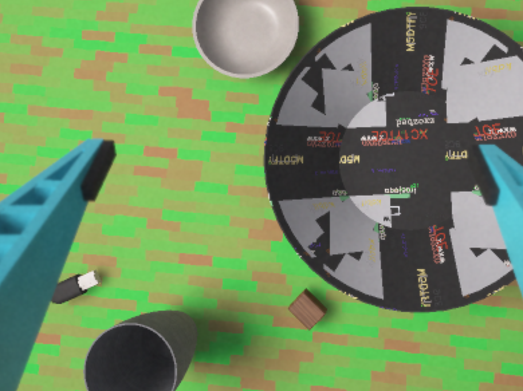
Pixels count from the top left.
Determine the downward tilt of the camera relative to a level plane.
81°
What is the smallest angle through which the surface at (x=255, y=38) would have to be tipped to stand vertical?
90°
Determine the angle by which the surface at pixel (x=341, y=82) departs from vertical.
40°
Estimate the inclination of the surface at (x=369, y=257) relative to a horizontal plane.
50°
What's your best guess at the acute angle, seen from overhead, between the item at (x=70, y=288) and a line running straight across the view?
24°
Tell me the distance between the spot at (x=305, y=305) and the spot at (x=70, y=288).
20.0 cm
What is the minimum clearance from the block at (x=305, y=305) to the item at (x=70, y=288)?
16.4 cm
